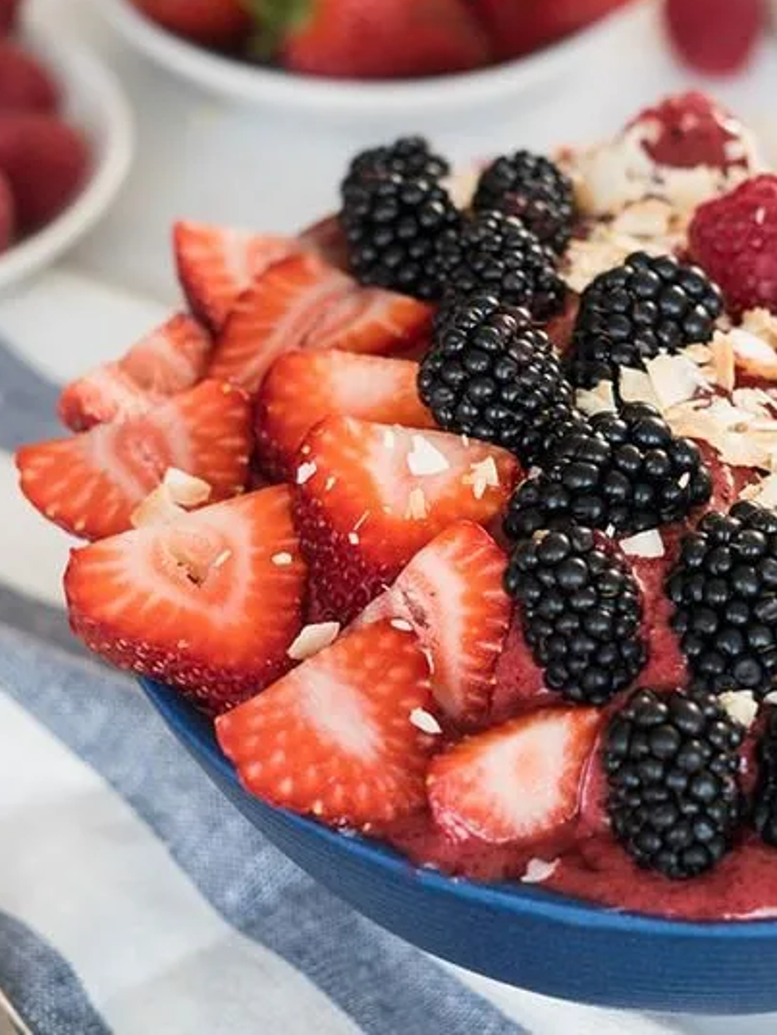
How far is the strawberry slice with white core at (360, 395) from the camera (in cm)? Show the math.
Opposite edges: (254, 427), (417, 369)
Actual size ≈ 2.5 cm
Size in pixels = sqrt((417 - 254)^2 + (427 - 369)^2) = 173 px
Focal length ≈ 2730 px
Depth = focal length * actual size / size in pixels = 2730 * 2.5 / 173 = 39.5 cm
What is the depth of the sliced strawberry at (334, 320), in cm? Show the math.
Opposite edges: (208, 368), (431, 307)
Actual size ≈ 3.5 cm
Size in pixels = sqrt((431 - 208)^2 + (368 - 307)^2) = 231 px
Depth = focal length * actual size / size in pixels = 2730 * 3.5 / 231 = 41.4 cm
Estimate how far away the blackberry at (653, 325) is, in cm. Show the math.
Opposite edges: (564, 357), (719, 292)
Actual size ≈ 2.4 cm
Size in pixels = sqrt((719 - 564)^2 + (357 - 292)^2) = 168 px
Depth = focal length * actual size / size in pixels = 2730 * 2.4 / 168 = 39.0 cm
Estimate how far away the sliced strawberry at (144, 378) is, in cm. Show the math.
Opposite edges: (67, 427), (209, 332)
Actual size ≈ 2.7 cm
Size in pixels = sqrt((209 - 67)^2 + (427 - 332)^2) = 171 px
Depth = focal length * actual size / size in pixels = 2730 * 2.7 / 171 = 43.1 cm
